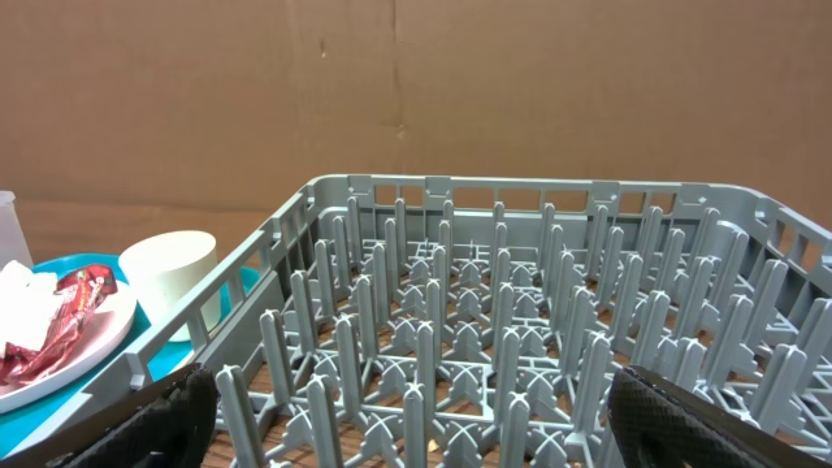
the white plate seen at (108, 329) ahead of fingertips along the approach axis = 23.8 cm
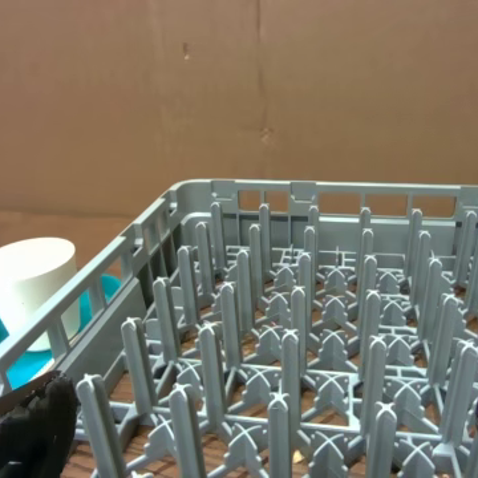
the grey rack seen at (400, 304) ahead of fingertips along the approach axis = 29.3 cm
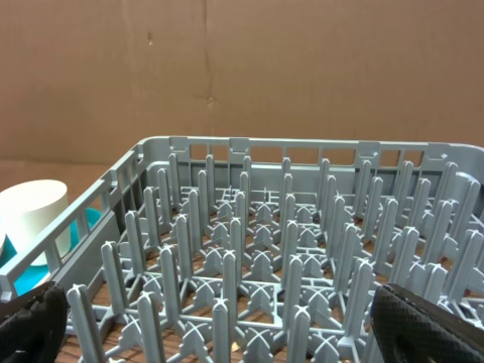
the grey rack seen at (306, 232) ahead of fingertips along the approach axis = 27.1 cm
